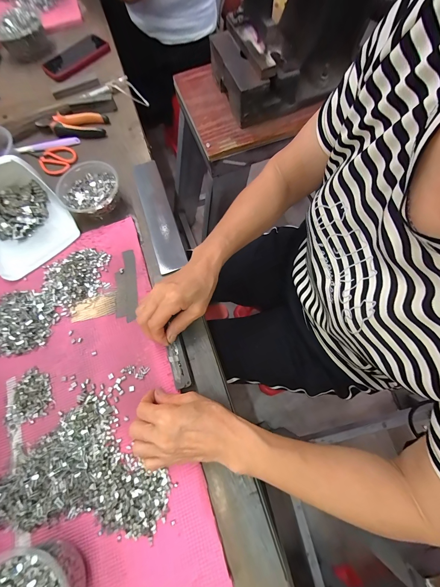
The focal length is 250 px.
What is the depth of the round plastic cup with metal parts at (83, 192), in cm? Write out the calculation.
Opposite edges: (55, 189), (118, 189)
Actual span across the view: about 11.4 cm
Span in pixels = 118 - 55 = 63 px
Distance from the camera = focal length * actual span / span in pixels = 250 * 11.4 / 63 = 45.2 cm
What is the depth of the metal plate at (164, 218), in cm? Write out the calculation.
Opposite edges: (144, 163), (175, 271)
Actual span across the view: about 20.7 cm
Span in pixels = sqrt((175 - 144)^2 + (271 - 163)^2) = 112 px
Distance from the camera = focal length * actual span / span in pixels = 250 * 20.7 / 112 = 46.2 cm
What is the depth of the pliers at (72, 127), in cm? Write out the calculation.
Opposite edges: (35, 124), (109, 124)
Actual span across the view: about 16.1 cm
Span in pixels = 109 - 35 = 74 px
Distance from the camera = focal length * actual span / span in pixels = 250 * 16.1 / 74 = 54.4 cm
